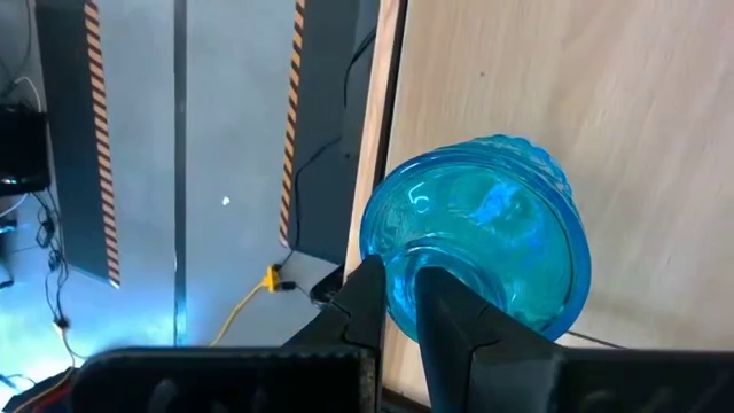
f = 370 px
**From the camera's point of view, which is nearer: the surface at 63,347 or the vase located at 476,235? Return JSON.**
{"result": "vase located at 476,235"}

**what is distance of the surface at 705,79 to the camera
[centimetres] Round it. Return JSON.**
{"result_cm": 15}

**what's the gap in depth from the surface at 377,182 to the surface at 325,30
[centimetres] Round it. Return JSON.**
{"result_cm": 86}

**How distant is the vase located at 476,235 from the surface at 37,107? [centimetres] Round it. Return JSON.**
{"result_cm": 280}

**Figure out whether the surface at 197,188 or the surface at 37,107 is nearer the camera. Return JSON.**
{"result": "surface at 197,188"}

